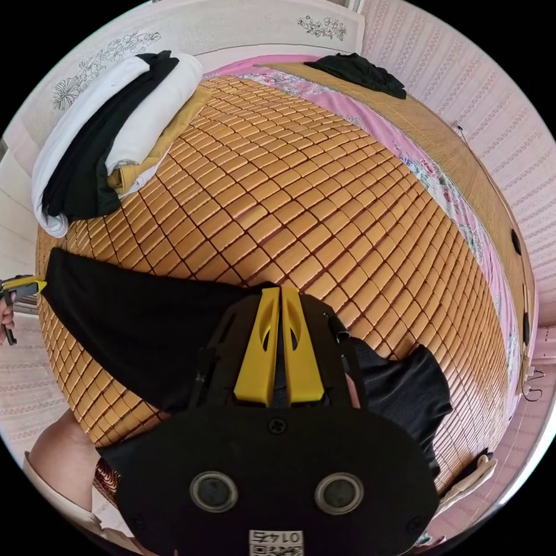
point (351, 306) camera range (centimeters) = 20.0
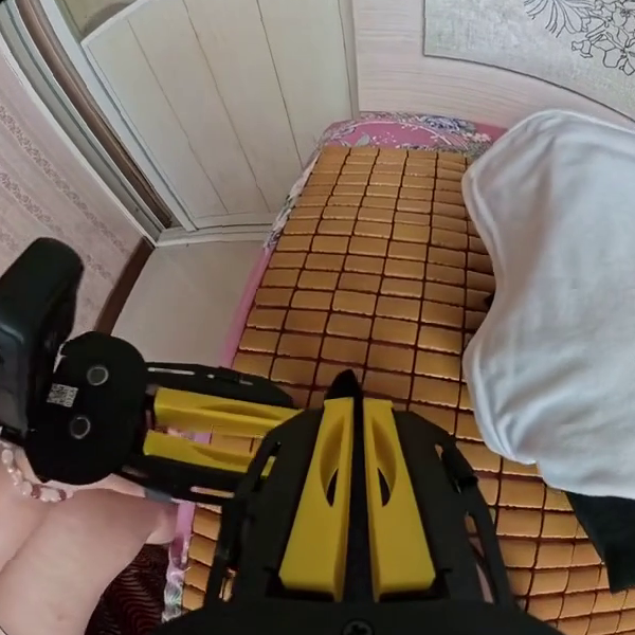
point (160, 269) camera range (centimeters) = 129.9
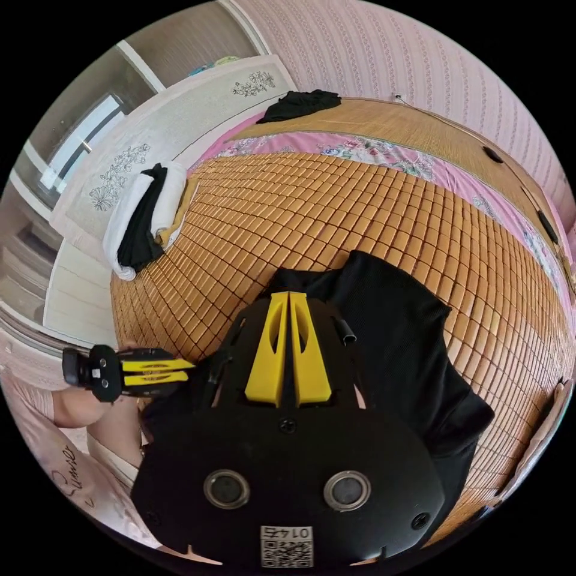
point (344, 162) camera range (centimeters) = 36.1
